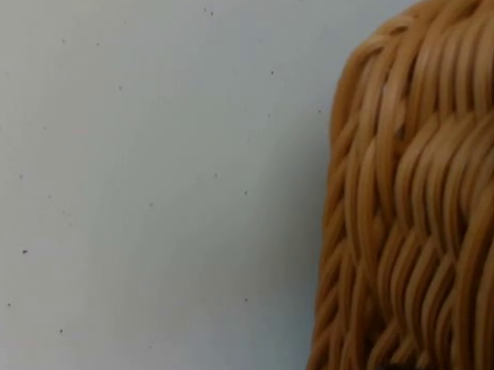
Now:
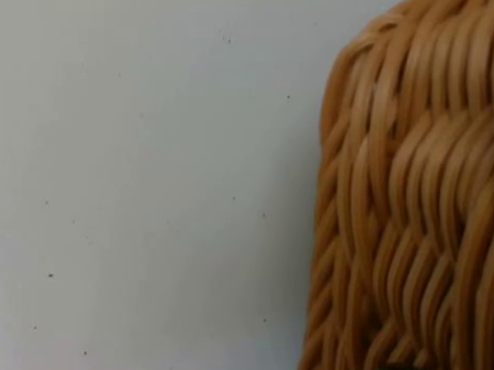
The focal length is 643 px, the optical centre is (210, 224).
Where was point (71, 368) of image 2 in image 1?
[58, 357]
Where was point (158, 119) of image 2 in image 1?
[146, 106]
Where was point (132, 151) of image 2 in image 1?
[120, 139]
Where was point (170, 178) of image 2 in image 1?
[159, 165]
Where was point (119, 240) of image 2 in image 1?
[106, 228]
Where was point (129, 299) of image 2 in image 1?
[117, 287]
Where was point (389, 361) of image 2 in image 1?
moved
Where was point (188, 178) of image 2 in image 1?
[177, 166]
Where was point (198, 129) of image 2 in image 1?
[186, 117]
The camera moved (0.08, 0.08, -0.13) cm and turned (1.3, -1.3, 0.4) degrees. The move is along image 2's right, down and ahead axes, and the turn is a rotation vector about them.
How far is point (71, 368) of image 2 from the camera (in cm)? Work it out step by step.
Match in image 1: (58, 357)
Lens distortion: small
Corrected for the turn = (58, 357) rotated by (-1.3, 1.3, -0.4) degrees = (74, 373)
Disparity in y = 373 - 368 = 5 px, too small to triangulate
Estimated depth ≈ 18.9 cm
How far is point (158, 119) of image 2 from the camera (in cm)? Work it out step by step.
Match in image 1: (146, 106)
Lens distortion: small
Corrected for the turn = (146, 106) rotated by (-1.3, 1.3, -0.4) degrees = (160, 122)
Disparity in y = 122 - 119 = 3 px, too small to triangulate
Estimated depth ≈ 19.2 cm
